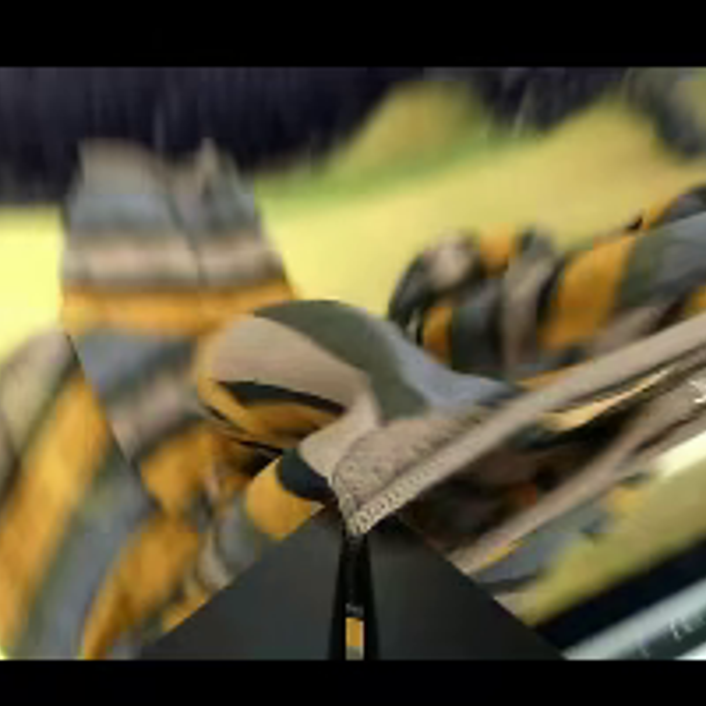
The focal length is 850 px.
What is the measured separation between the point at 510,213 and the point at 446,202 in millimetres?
53

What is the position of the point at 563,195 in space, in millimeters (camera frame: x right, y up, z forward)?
(167, 125, 682)

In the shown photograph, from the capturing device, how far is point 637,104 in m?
0.724

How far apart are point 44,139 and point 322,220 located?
18.8 centimetres

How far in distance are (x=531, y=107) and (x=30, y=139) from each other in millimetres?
382

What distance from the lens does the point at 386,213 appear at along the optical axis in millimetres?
618

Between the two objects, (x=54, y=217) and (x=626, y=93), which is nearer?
(x=54, y=217)

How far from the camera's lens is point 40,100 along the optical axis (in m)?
0.522

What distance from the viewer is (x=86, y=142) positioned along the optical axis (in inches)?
20.91

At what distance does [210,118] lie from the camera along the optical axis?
0.570 metres

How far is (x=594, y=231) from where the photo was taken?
683 millimetres

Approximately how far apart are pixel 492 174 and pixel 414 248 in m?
0.100

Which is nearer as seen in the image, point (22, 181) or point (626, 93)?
point (22, 181)

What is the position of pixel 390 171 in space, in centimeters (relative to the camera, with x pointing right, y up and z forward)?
(2.7, 13.3, 62.3)

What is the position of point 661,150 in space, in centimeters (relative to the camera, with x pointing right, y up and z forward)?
(26.1, 17.1, 72.5)

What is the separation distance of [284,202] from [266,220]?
0.77 inches

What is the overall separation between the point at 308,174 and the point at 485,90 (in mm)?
173

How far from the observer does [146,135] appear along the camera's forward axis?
21.62 inches

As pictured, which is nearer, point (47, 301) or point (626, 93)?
point (47, 301)

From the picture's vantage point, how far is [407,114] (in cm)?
63.8

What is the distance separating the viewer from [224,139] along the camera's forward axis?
573 millimetres
